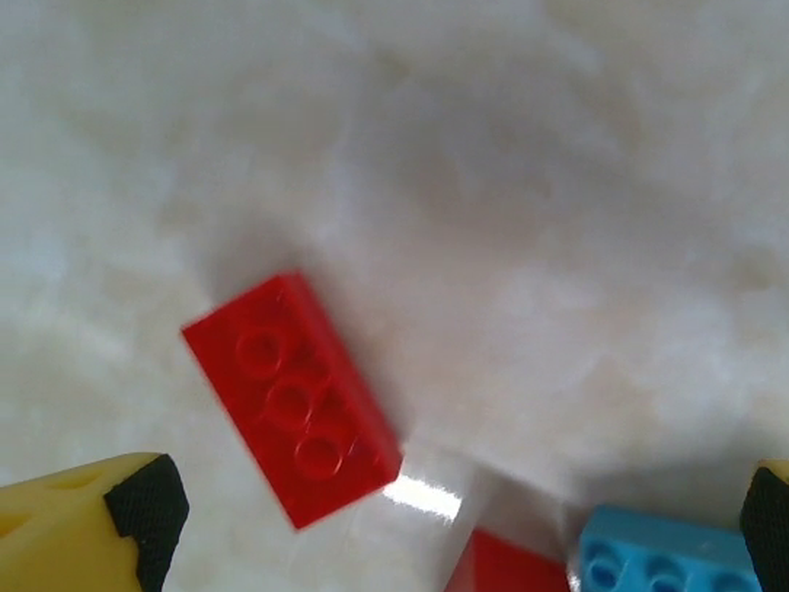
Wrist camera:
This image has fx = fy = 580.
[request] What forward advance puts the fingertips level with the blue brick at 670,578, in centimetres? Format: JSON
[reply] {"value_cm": 2.7}
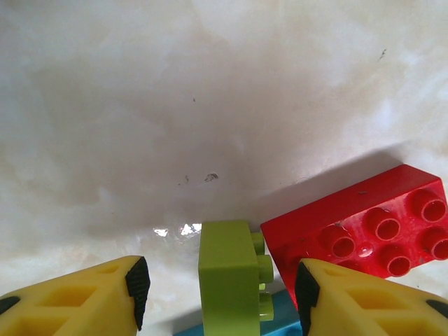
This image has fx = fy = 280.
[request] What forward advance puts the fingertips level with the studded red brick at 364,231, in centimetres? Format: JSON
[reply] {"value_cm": 0.9}
